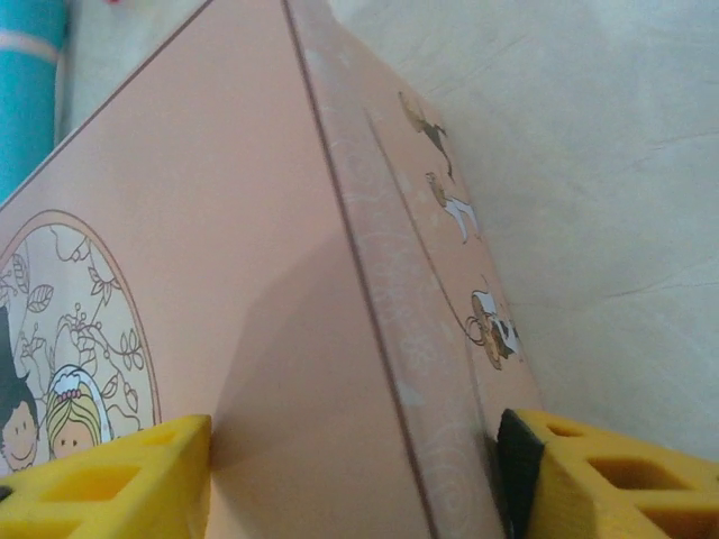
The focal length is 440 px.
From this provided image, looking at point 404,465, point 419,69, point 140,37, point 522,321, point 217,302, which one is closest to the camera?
point 404,465

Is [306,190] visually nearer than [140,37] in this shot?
Yes

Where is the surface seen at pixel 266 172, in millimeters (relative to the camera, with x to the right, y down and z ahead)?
(-17, -20, 88)

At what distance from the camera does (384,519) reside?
0.229ft

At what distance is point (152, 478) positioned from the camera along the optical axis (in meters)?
0.066

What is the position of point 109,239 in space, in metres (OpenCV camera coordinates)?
(-0.065, -0.008, 0.117)

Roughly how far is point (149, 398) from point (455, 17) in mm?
157

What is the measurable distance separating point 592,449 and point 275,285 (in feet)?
0.203

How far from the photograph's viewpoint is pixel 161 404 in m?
0.103

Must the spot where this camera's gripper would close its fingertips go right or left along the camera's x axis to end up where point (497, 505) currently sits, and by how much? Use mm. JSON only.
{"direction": "right", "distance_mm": 25}

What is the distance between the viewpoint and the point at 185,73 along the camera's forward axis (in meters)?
0.103

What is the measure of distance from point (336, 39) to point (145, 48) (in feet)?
0.718

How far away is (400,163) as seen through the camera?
4.07 inches

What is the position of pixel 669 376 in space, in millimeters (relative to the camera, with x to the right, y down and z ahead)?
(87, 29, 120)

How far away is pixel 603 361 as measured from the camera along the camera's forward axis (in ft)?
0.423

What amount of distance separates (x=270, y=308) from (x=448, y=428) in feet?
0.130

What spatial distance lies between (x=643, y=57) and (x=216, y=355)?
0.464 ft

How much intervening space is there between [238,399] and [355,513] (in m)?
0.032

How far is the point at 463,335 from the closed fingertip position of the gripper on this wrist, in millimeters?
32

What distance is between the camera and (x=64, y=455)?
127 mm

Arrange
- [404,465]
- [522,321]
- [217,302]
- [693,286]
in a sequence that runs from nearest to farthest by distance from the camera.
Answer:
[404,465] → [217,302] → [693,286] → [522,321]

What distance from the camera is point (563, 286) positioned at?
136mm

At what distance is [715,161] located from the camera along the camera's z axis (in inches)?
4.59

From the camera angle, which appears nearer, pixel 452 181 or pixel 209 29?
pixel 209 29

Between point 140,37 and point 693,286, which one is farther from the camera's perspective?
point 140,37

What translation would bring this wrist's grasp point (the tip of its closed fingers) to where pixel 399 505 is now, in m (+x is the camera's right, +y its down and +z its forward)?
(0.006, 0.002, -0.024)

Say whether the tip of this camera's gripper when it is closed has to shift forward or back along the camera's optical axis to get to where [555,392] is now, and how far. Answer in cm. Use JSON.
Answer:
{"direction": "forward", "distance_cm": 4.3}
